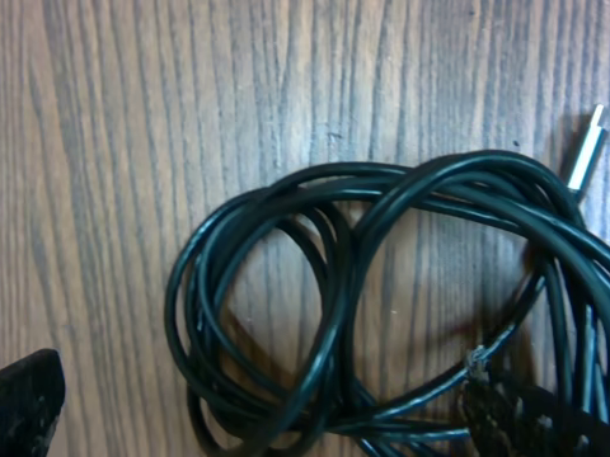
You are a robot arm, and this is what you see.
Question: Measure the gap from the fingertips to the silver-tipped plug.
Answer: 12.6 centimetres

